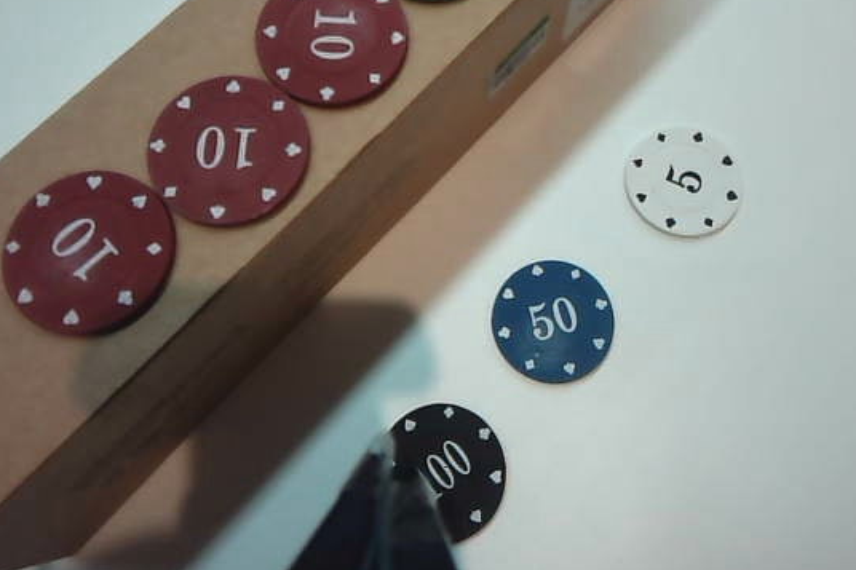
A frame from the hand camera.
The gap from the gripper tips to the black chip near (449, 470) is around 12.9 centimetres.
Relative to the end effector, the rectangular box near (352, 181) falls on the left.
The gap between the jaw tips and the white chip near (684, 181) is about 17.7 centimetres.
The rectangular box has a depth from the camera of 18.5 centimetres.
